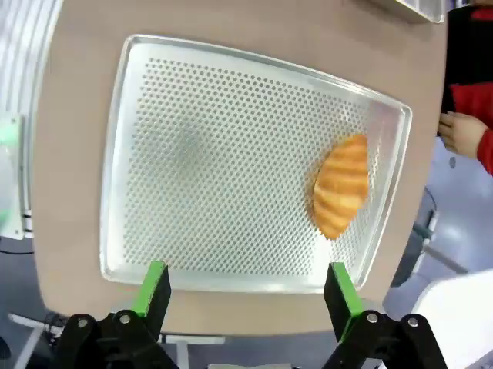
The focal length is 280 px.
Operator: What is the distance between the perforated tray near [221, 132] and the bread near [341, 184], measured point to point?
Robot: approximately 15.9 cm
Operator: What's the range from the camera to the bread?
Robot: approximately 33.0 cm
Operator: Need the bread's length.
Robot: approximately 13.2 cm
